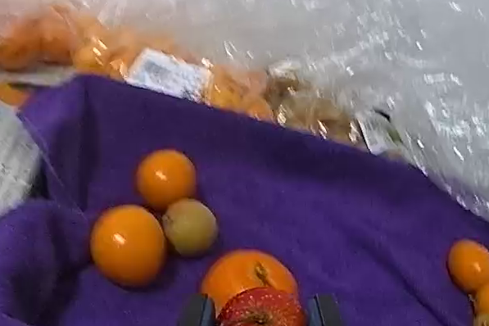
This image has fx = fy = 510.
**Question:** Is the breadth of the orange at x=128, y=246 smaller than 1.4 cm? (Y/N)
**Answer:** N

**Question:** Next, the distance between the orange at x=128, y=246 and the small red apple at x=260, y=323.
**Answer:** roughly 11.2 cm

**Question:** Which one is closer up, the small red apple at x=260, y=323 or the orange at x=128, y=246?
**Answer:** the small red apple

